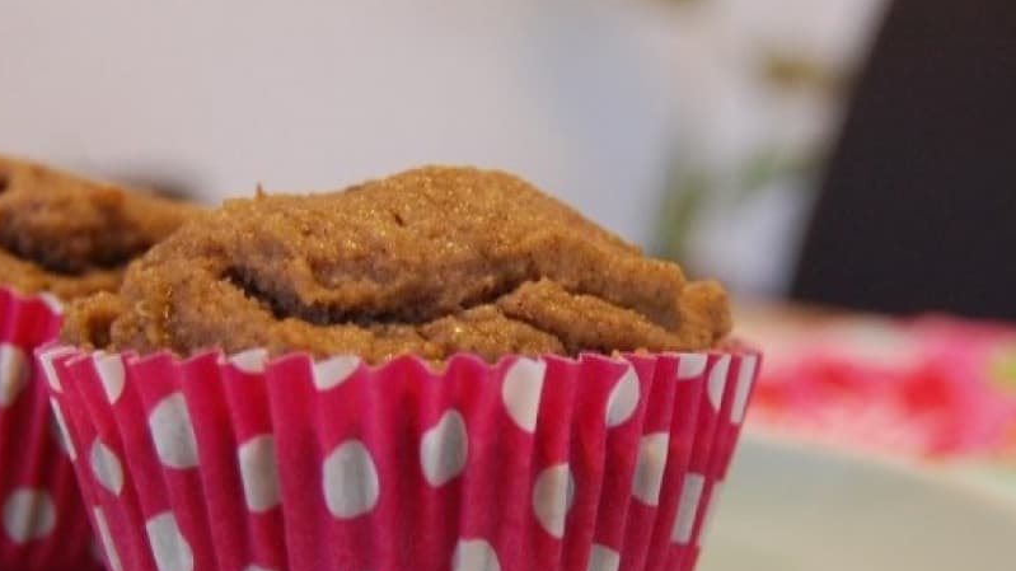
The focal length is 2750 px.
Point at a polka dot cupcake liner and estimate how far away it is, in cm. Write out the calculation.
Location: (402, 527)
Endpoints: (94, 523), (705, 523)
Size in the image = 705 - 94 = 611 px
Physical size: about 6.5 cm
Distance = focal length * physical size / size in the image = 2750 * 6.5 / 611 = 29.3 cm
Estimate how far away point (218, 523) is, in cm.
29.4
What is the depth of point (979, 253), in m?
0.62
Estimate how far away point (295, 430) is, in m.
0.29
